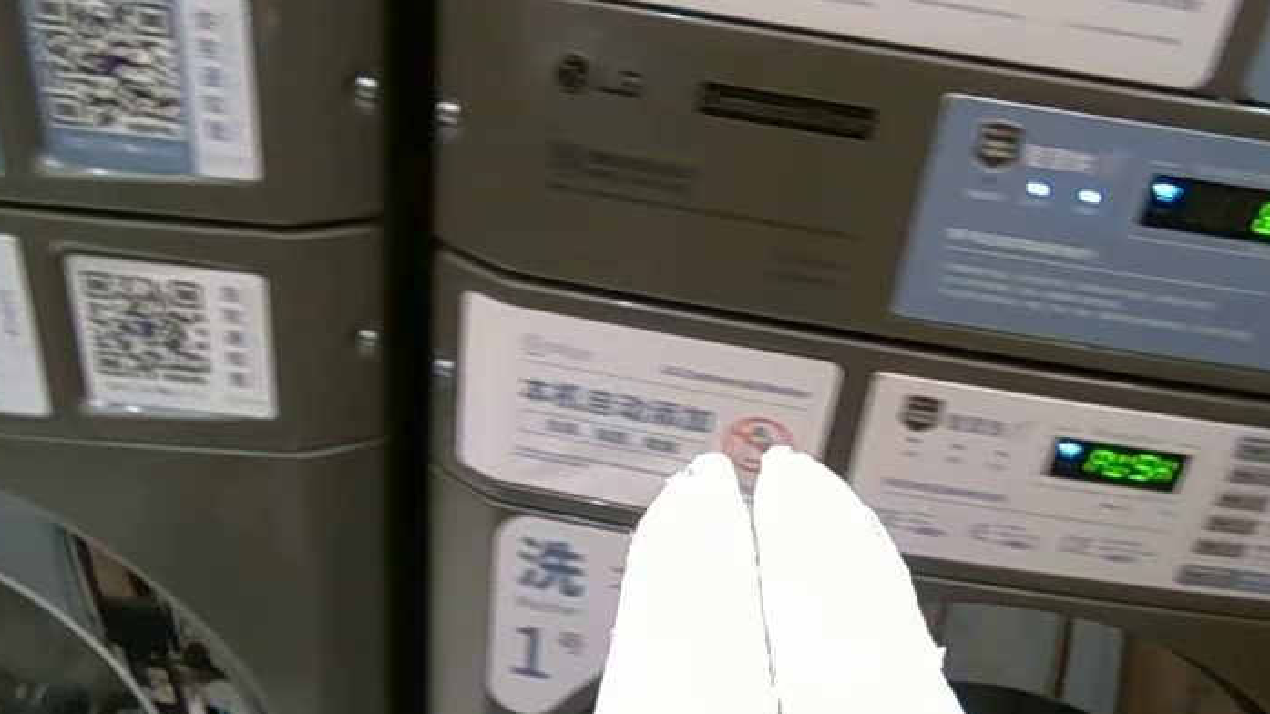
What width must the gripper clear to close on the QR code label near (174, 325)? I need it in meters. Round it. about 0.10 m
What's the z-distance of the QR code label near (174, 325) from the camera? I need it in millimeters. about 621 mm
